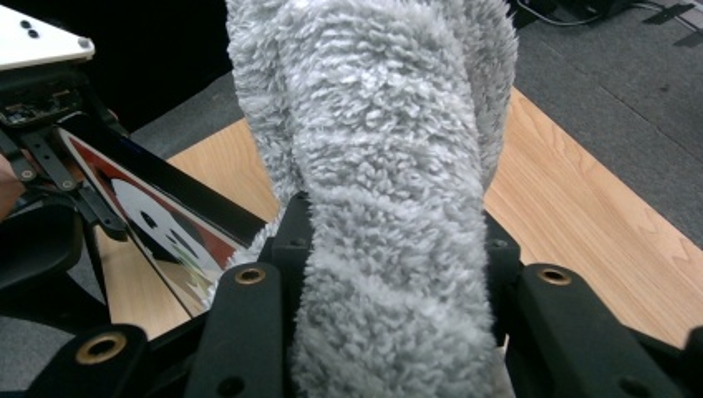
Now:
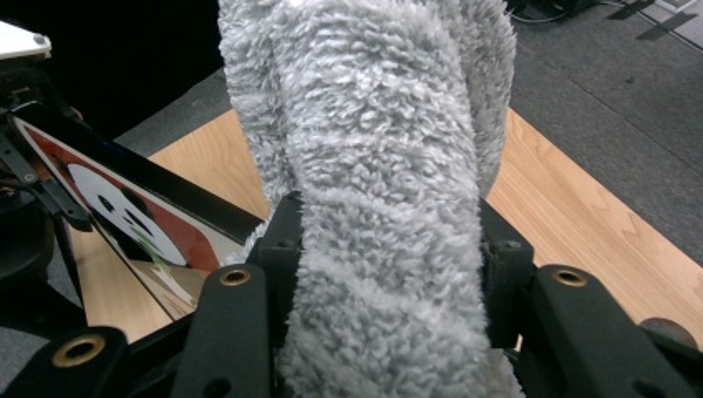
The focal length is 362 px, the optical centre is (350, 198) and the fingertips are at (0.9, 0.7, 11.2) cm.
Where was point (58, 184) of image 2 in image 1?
[96, 193]
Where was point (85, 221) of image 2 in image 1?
[121, 231]
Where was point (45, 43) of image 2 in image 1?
[89, 47]
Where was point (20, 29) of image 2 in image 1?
[66, 32]
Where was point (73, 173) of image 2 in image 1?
[117, 186]
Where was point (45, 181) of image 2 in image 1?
[83, 188]
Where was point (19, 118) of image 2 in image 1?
[64, 130]
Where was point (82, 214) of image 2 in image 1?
[118, 224]
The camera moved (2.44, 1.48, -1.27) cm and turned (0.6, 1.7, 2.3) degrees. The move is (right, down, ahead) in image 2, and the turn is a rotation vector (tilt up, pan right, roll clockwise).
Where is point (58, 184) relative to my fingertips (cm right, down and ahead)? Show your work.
In image 1: (96, 193)
Lens distortion: small
Corrected for the turn = (96, 193) rotated by (-0.6, -1.7, -2.3) degrees = (80, 207)
Shift in y = 207 - 184 = 23 px
Pixels from centre = 207 - 198 = 9 px
Depth = (focal length × move down - pixels from centre × move ahead) / shift = (362 × 1.48 - 9 × (-1.27)) / 23 = (535.76 - (-11.43)) / 23 = 547.19 / 23 = 23.8 cm
Right of the camera ≈ -19.4 cm
Down from the camera ≈ -0.9 cm
Offset = (right, down, depth) - fingertips = (-19.4, -0.9, 23.8) - (0.9, 0.7, 11.2) = (-20.3, -1.6, 12.6) cm
Between the fingers? no
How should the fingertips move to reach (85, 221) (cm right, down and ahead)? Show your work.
In image 1: (121, 231)
Lens distortion: small
Corrected for the turn = (121, 231) rotated by (-0.6, -1.7, -2.3) degrees = (107, 245)
Shift in y = 245 - 221 = 24 px
Pixels from centre = 245 - 198 = 47 px
Depth = (focal length × move down - pixels from centre × move ahead) / shift = (362 × 1.48 - 47 × (-1.27)) / 24 = (535.76 - (-59.69)) / 24 = 595.45 / 24 = 24.8 cm
Right of the camera ≈ -18.4 cm
Down from the camera ≈ 1.6 cm
Offset = (right, down, depth) - fingertips = (-18.4, 1.6, 24.8) - (0.9, 0.7, 11.2) = (-19.3, 0.9, 13.6) cm
Between the fingers? no
